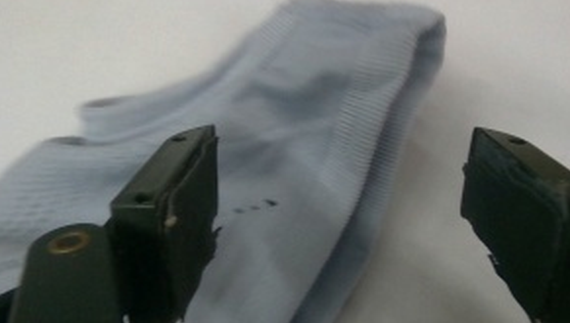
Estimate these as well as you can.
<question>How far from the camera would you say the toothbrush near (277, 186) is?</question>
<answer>no toothbrush in view</answer>
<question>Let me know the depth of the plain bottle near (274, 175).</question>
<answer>not found</answer>
<question>What's the distance between the cloth near (306, 96) and the spot at pixel (53, 2)?</question>
<answer>13.4 cm</answer>
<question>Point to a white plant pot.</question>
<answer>not found</answer>
